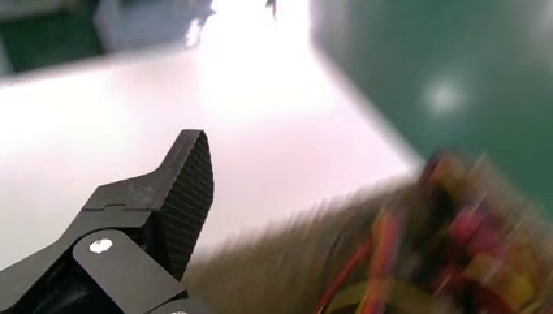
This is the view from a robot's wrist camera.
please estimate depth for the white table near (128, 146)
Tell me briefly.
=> Maybe 0.88 meters.
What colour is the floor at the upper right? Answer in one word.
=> Green
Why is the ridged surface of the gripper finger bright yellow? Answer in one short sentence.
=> The ridged surface of the gripper finger is black, not yellow.
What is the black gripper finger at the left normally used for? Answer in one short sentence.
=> It is used for gripping and holding objects.
